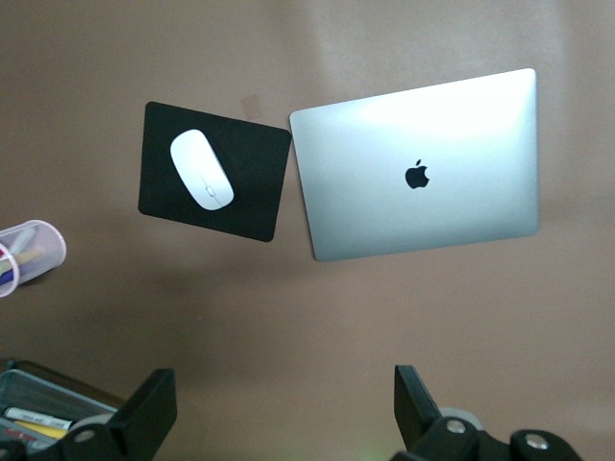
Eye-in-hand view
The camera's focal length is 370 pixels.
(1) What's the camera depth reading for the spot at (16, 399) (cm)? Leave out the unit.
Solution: 63.5
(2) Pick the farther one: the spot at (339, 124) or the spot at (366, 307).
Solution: spot at (366, 307)
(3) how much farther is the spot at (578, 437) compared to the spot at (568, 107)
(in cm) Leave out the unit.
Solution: 13.3
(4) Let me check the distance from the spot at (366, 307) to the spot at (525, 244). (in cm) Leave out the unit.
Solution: 23.7
